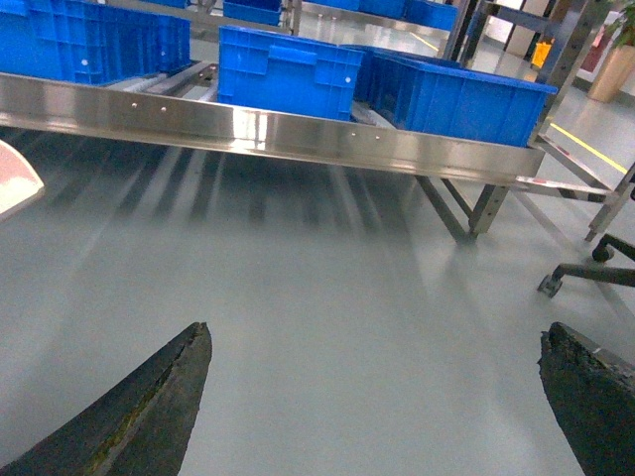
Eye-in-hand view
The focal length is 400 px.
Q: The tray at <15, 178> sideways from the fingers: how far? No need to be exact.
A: 234 mm to the left.
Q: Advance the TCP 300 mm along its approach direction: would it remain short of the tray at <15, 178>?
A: Nope.
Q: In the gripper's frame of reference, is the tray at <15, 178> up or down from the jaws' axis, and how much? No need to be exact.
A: 30 mm down.
